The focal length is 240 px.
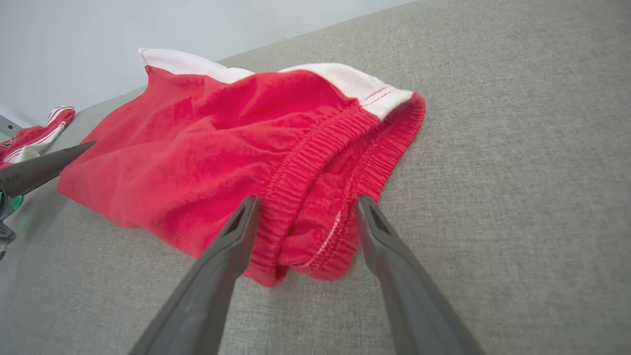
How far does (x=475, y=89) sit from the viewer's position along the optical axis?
5.29 inches

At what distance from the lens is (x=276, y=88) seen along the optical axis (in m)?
0.143

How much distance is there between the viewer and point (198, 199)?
12.1 cm

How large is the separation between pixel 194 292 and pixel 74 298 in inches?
6.48

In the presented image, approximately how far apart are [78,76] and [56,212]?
53.8cm

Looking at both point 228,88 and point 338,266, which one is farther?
point 228,88

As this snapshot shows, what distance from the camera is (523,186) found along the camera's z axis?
100 millimetres

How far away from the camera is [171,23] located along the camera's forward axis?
0.421 meters

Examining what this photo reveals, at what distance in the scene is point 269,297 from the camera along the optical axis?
0.111 meters

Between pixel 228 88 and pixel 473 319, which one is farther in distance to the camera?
pixel 228 88

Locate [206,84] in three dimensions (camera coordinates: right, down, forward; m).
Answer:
(-0.080, -0.069, 0.178)

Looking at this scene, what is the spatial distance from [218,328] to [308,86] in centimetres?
12.0

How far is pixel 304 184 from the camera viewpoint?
107mm

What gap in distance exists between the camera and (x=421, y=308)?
0.195 ft

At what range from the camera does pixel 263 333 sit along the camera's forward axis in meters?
0.105

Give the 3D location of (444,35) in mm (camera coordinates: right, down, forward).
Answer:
(96, -103, 173)

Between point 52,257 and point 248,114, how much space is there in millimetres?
198

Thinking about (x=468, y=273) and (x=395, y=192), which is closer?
(x=468, y=273)

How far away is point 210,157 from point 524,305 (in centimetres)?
14.7

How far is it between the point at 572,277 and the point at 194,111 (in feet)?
0.716

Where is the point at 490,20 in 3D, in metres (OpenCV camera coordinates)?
(0.127, -0.112, 0.167)

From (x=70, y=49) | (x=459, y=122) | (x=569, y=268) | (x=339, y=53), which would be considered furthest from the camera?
(x=70, y=49)

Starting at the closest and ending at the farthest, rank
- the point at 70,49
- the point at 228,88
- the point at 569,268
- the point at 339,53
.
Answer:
1. the point at 569,268
2. the point at 228,88
3. the point at 339,53
4. the point at 70,49
